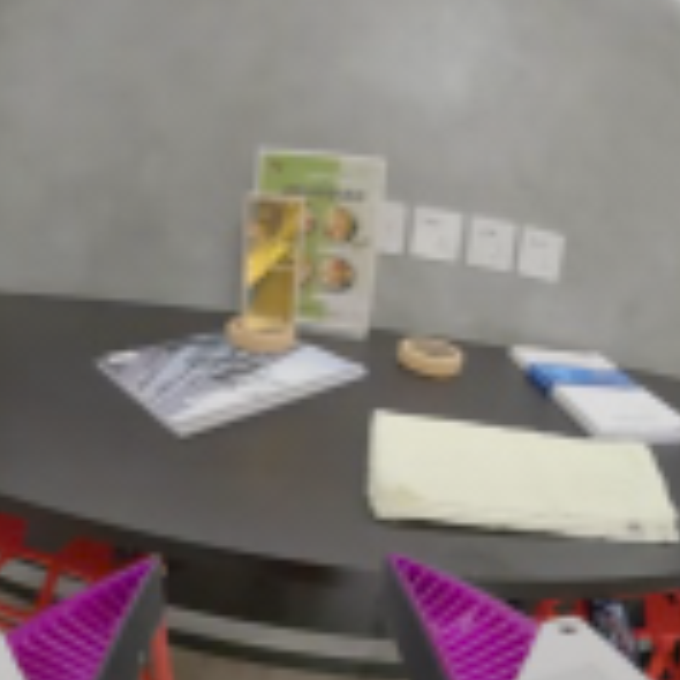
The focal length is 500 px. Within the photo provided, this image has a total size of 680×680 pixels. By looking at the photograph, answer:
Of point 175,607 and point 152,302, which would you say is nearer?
point 152,302

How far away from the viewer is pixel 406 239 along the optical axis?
885 mm

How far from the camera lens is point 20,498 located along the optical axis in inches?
14.25

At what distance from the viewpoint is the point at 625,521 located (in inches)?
16.47

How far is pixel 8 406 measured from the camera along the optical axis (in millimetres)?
501

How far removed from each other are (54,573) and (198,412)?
14.19 inches

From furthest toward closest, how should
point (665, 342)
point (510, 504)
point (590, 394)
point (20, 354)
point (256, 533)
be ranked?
point (665, 342) > point (590, 394) > point (20, 354) > point (510, 504) > point (256, 533)

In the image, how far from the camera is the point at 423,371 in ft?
2.478

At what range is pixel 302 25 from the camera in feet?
2.533

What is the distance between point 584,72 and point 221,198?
2.459 feet

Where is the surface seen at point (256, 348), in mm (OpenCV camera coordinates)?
(-121, 12, 734)

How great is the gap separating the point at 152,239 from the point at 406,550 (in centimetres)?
74.4

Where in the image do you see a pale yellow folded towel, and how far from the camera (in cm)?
(521,475), 48.6 cm

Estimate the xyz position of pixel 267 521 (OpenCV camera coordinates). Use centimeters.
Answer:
(-5.8, 15.2, 40.3)

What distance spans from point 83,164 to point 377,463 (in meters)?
0.794

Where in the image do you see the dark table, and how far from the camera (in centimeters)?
(20, 377), 57.5 centimeters

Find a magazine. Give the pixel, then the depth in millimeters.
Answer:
[221, 377], 636 millimeters

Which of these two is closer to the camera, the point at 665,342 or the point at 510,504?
the point at 510,504

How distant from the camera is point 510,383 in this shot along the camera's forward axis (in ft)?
2.554

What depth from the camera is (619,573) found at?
372 millimetres
